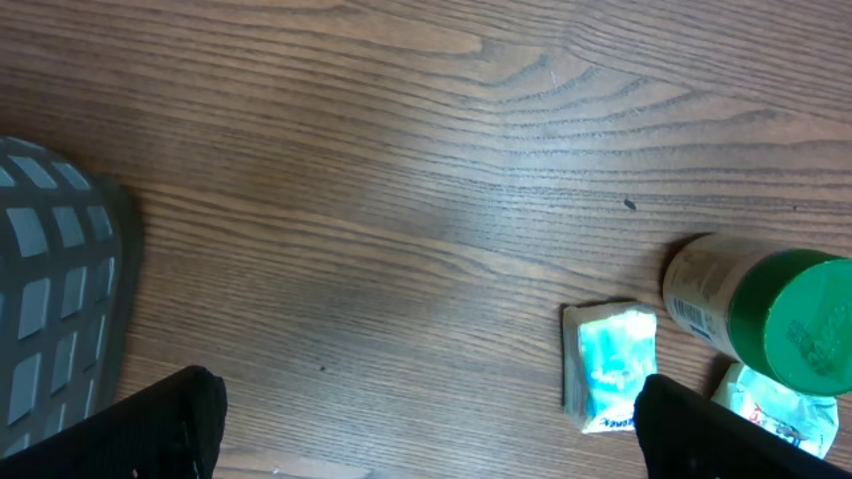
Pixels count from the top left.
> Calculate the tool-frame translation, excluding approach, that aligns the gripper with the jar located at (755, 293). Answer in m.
right 0.154 m; down 0.038 m
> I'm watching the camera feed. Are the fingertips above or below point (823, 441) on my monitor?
above
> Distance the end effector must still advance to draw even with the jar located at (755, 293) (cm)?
9.9 cm
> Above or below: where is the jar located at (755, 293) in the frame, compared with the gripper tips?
above
